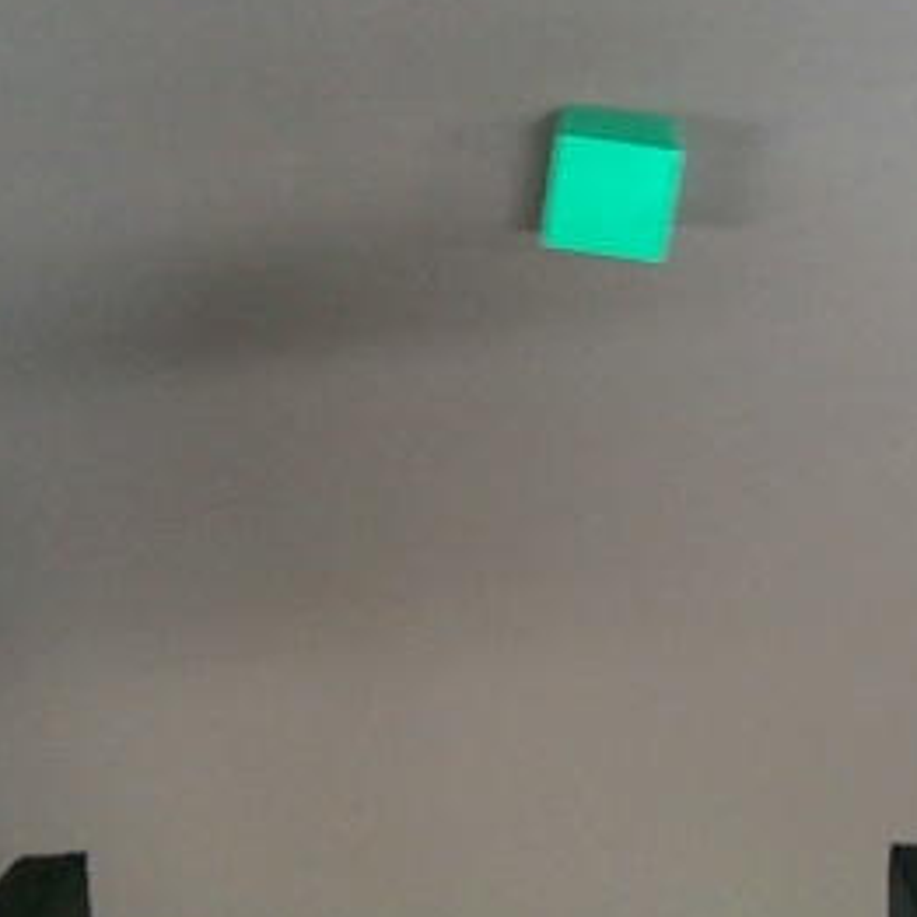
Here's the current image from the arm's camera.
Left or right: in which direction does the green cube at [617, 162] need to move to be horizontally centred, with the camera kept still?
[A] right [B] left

[B] left

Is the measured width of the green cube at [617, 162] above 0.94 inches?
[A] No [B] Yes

[B] Yes

